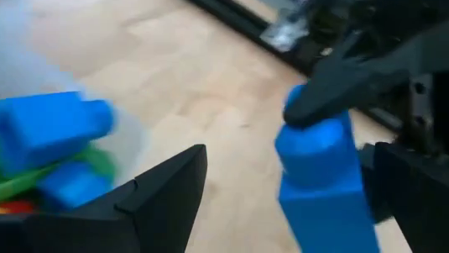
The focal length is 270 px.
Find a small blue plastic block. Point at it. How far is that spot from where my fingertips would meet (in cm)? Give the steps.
Where the fingertips would meet: pixel (288, 152), depth ≈ 11.0 cm
Small blue plastic block: pixel (47, 123), depth ≈ 14.9 cm
Forward = object depth − fingertip depth = 14.9 − 11.0 = 3.9 cm
Right of the fingertips ≈ -13.0 cm
Down from the fingertips ≈ -0.8 cm
Distance = √(forward² + right² + down²) = √(3.9² + (-13.0)² + (-0.8)²) = 13.6 cm
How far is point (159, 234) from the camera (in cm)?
7.0
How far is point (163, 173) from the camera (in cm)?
7.8
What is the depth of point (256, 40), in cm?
48.9
